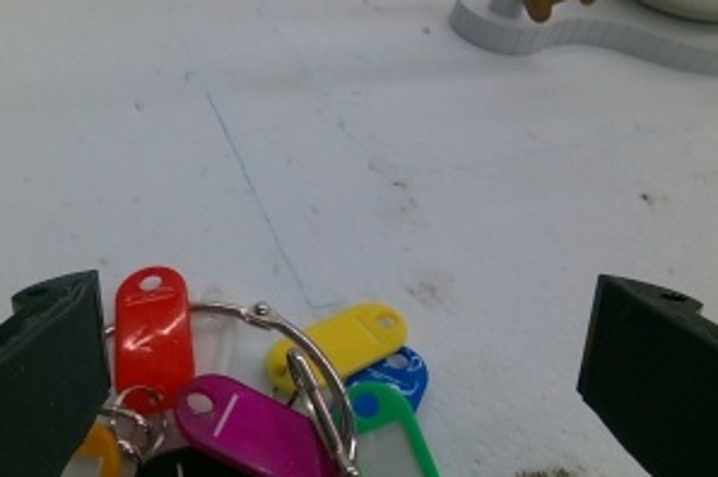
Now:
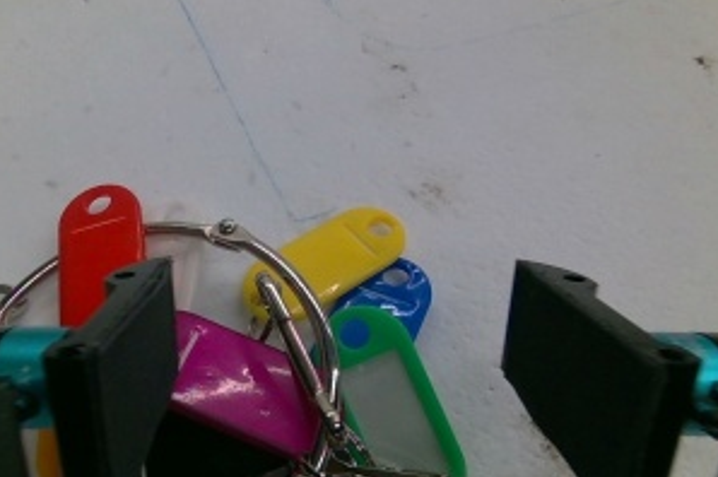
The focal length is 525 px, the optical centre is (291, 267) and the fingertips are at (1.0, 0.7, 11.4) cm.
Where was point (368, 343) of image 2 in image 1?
[377, 414]
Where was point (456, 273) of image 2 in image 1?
[448, 361]
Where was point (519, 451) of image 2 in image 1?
out of view
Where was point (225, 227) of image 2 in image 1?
[259, 309]
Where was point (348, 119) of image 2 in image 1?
[357, 225]
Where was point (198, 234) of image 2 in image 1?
[233, 314]
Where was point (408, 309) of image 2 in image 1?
[408, 389]
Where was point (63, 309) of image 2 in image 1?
[117, 372]
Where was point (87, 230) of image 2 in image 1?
[140, 303]
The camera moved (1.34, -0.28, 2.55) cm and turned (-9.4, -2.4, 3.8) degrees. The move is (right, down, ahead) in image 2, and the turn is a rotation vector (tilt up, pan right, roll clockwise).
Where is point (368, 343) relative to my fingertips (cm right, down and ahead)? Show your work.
Match in image 1: (377, 414)
Lens distortion: small
Without the rotation = (377, 414) rotated by (9.4, 2.4, -3.8) degrees = (403, 319)
Shift in x = 403 - 368 = 35 px
Pixels from centre = 403 - 291 = 112 px
Depth = (focal length · move right - pixels from centre · move ahead) / shift = (525 · 1.34 - 112 · 2.55) / 35 = (703.5 - 285.6) / 35 = 417.9 / 35 = 11.9 cm
Right of the camera = (x - centre x) · depth / focal length = (368 - 291) · 11.9 / 525 = 1.7 cm
Down from the camera = (y - centre y) · depth / focal length = (343 - 267) · 11.9 / 525 = 1.7 cm
Offset = (right, down, depth) - fingertips = (1.7, 1.7, 11.9) - (1.0, 0.7, 11.4) = (0.7, 1.0, 0.5) cm
If I closed now, would that point be between the fingertips? maybe
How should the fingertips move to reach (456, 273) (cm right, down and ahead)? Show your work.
Match in image 1: (448, 361)
Lens distortion: small
Without the rotation = (448, 361) rotated by (9.4, 2.4, -3.8) degrees = (473, 263)
Shift in x = 473 - 456 = 17 px
Pixels from centre = 473 - 291 = 182 px
Depth = (focal length · move right - pixels from centre · move ahead) / shift = (525 · 1.34 - 182 · 2.55) / 17 = (703.5 - 464.1) / 17 = 239.4 / 17 = 14.1 cm
Right of the camera = (x - centre x) · depth / focal length = (456 - 291) · 14.1 / 525 = 4.4 cm
Down from the camera = (y - centre y) · depth / focal length = (273 - 267) · 14.1 / 525 = 0.2 cm
Offset = (right, down, depth) - fingertips = (4.4, 0.2, 14.1) - (1.0, 0.7, 11.4) = (3.4, -0.5, 2.7) cm
If I closed now, would that point be between the fingertips? no
